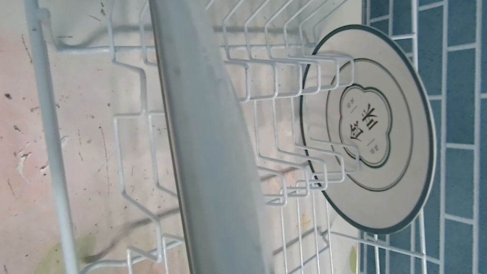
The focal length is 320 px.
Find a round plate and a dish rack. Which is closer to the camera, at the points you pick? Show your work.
Round plate: at (370, 119), depth ≈ 29.8 cm
Dish rack: at (265, 25), depth ≈ 34.4 cm
Depths: 29.8 < 34.4
Closer: round plate
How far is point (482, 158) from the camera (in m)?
0.425
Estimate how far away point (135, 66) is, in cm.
26.2
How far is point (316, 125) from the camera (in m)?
0.377
